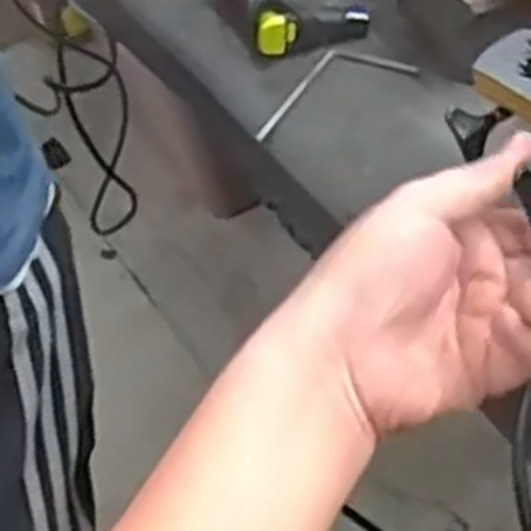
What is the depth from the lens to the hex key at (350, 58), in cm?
65.9
